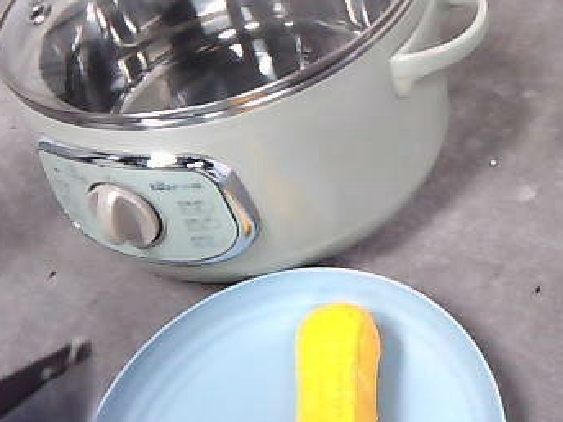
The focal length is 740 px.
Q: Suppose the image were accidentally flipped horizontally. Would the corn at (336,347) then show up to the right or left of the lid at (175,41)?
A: left
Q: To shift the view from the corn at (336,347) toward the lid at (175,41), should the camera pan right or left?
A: left
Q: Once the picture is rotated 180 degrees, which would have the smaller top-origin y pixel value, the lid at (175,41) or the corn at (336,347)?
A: the corn
